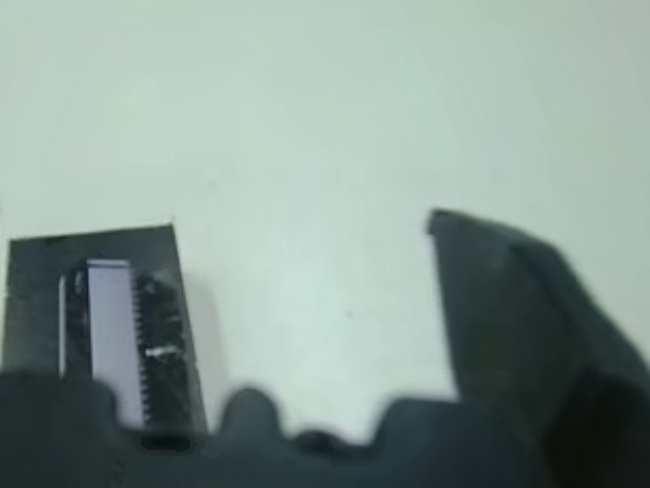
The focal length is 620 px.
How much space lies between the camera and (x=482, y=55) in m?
0.353

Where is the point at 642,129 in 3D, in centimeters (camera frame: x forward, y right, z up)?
(32.7, 14.6, 5.3)

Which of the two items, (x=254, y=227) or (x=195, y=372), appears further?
(x=254, y=227)

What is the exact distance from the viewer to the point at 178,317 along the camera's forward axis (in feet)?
0.598

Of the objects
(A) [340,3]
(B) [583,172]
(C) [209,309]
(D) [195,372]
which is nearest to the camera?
(D) [195,372]

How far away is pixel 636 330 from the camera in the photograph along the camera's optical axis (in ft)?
0.802

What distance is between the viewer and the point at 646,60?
1.207ft

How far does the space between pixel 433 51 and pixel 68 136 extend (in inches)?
7.71

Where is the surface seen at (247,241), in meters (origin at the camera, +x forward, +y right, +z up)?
(0.244, -0.030, 0.001)

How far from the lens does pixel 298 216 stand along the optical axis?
25.7 cm

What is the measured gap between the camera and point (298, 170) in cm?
27.4

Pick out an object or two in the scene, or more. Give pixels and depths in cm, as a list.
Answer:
- lid [102,324]: 17.6 cm

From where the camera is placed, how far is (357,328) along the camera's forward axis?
0.737 ft

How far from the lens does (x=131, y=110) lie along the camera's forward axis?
0.942ft

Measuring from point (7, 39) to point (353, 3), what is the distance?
196mm

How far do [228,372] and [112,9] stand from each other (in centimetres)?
24.0

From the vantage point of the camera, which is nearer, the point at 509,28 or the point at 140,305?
the point at 140,305

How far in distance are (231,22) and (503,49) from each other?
0.146 meters
